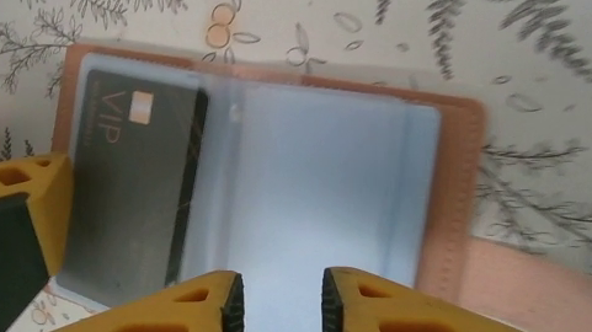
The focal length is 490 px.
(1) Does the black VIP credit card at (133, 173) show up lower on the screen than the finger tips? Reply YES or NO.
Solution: NO
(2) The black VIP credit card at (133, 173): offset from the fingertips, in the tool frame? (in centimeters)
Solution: left by 5.4 cm, then down by 2.5 cm, then forward by 8.0 cm
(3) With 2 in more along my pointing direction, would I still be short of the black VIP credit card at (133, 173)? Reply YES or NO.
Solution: YES
